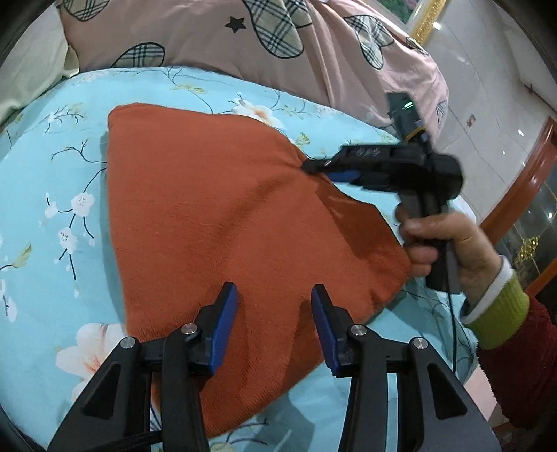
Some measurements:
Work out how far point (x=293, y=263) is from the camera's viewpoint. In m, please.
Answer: 0.164
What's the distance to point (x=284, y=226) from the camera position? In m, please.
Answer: 0.183
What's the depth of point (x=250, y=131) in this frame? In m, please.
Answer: 0.245
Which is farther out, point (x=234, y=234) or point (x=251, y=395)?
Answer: point (x=234, y=234)
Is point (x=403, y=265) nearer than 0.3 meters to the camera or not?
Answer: yes
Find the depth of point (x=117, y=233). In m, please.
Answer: 0.118
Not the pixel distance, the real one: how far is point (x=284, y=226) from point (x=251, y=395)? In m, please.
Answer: 0.132
